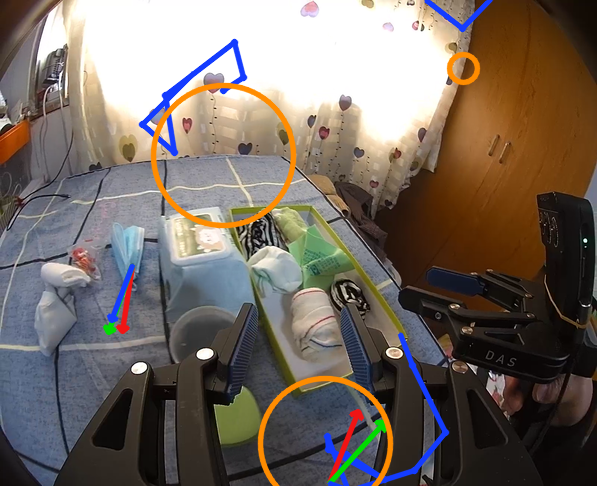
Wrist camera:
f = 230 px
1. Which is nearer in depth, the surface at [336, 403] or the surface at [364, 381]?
the surface at [364, 381]
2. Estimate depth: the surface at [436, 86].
59.4 centimetres
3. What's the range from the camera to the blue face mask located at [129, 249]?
24.0 centimetres
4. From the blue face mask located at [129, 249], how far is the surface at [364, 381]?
29.9 centimetres
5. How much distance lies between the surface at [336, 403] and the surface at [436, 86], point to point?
102.2 centimetres
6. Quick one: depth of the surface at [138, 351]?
18.4 centimetres
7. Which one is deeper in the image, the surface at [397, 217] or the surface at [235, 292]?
the surface at [397, 217]
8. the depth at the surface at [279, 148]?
70.6 centimetres
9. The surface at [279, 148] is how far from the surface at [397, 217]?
66.6 centimetres
